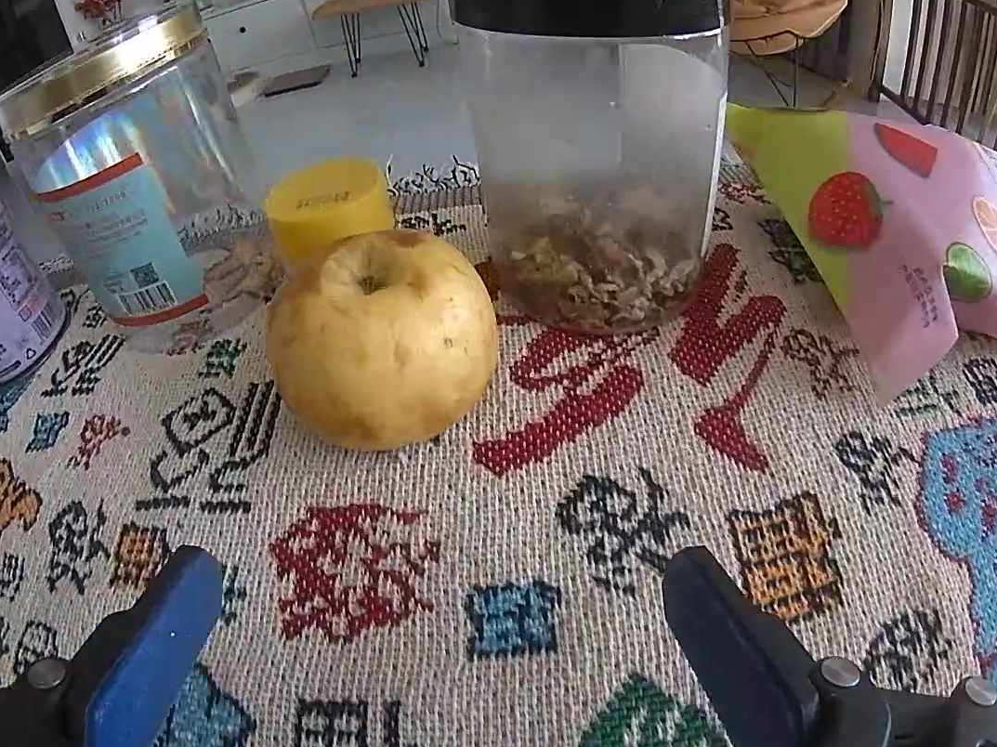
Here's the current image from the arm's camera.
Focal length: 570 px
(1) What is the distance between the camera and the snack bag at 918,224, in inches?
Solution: I'd estimate 5.1 in.
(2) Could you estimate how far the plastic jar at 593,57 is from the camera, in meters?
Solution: I'd estimate 0.126 m.
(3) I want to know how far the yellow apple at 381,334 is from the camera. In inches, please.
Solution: It's roughly 5.5 in from the lens.
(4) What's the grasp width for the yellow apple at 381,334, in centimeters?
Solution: Looks like 6.3 cm.
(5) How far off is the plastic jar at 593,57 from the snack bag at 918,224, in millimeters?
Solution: Around 119 mm, point to point.
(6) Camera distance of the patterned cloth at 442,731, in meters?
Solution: The camera is 0.116 m from the patterned cloth at 442,731.
